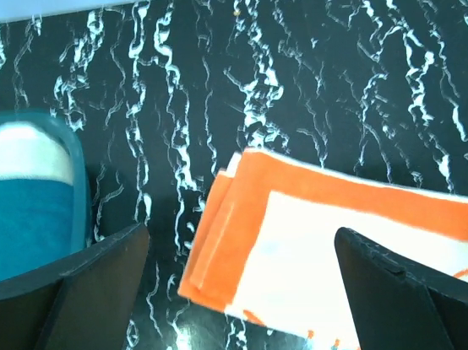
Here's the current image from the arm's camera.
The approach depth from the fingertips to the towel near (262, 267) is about 9cm.
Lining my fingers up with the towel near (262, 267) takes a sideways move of 2cm to the right.
